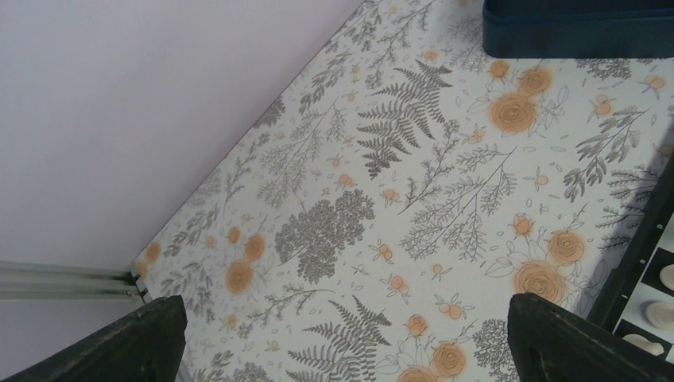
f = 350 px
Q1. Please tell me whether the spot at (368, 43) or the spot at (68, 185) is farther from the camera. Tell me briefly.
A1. Farther: the spot at (368, 43)

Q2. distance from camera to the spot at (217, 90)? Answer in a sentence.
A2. Its depth is about 43.1 centimeters.

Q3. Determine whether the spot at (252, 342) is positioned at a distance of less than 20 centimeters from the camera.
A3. No

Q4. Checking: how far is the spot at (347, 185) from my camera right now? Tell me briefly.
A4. 40.5 centimeters or so.

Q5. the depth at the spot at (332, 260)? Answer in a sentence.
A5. I'd say 38.5 centimeters.

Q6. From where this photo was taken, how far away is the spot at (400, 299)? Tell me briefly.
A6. Somewhere near 34.5 centimeters.

